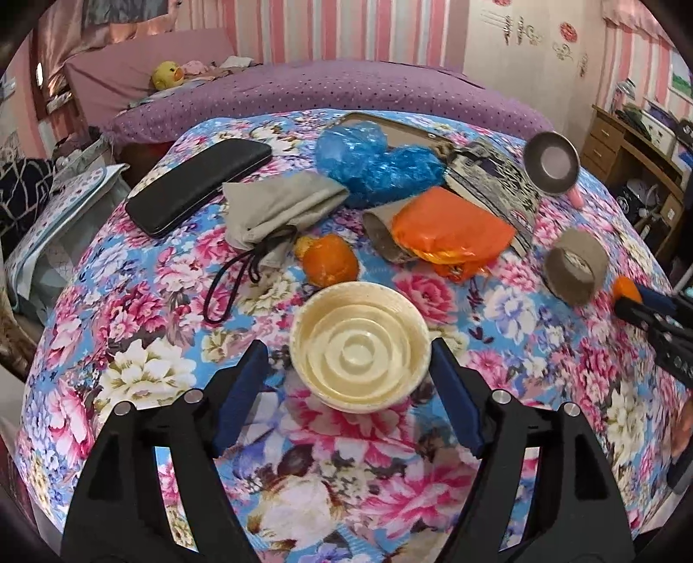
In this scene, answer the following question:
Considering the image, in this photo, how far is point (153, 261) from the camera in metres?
0.16

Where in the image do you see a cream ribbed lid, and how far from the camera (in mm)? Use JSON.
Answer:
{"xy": [360, 351], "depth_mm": 106}

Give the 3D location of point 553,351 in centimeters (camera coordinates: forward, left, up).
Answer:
(11.9, -12.3, -4.5)

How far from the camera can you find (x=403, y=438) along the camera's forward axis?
9.9 centimetres

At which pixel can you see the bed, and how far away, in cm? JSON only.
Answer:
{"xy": [130, 347], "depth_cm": 11.2}

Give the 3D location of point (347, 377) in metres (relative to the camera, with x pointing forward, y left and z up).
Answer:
(0.100, 0.000, -0.040)

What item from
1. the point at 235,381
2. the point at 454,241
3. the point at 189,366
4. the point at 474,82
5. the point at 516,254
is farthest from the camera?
the point at 474,82

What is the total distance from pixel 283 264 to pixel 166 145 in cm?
112.1

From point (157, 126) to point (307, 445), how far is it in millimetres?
1245

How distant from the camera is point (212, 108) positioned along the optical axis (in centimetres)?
75.8

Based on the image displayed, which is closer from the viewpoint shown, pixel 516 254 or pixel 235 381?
pixel 235 381

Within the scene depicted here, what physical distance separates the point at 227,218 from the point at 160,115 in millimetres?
1117

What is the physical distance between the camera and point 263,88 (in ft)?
2.48

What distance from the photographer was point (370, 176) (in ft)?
0.56

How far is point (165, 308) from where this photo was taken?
13.4 cm

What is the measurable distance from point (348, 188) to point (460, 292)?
3.96 inches

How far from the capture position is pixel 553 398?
101mm

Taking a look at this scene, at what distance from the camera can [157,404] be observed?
0.10 m

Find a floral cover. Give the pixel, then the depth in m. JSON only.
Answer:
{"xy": [143, 373], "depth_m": 0.104}

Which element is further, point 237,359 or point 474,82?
point 474,82
